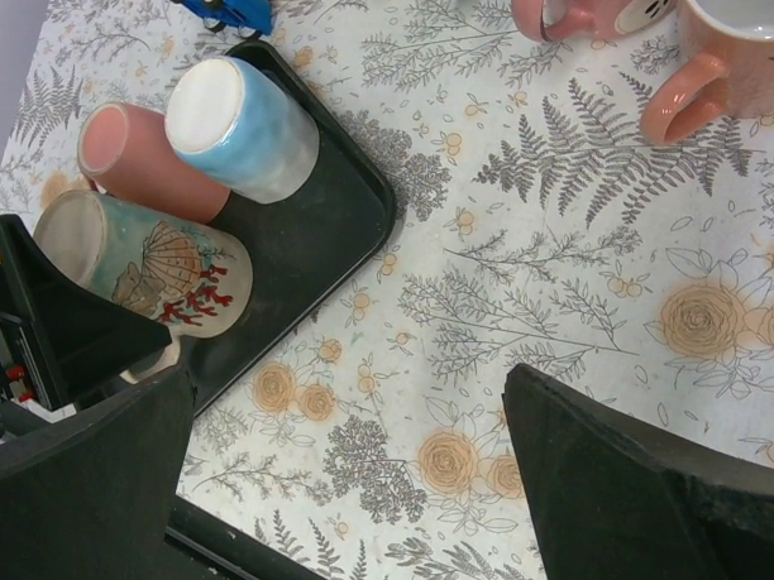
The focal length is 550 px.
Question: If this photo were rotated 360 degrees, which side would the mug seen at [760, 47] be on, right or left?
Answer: right

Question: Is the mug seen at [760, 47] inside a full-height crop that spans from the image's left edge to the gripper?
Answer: no

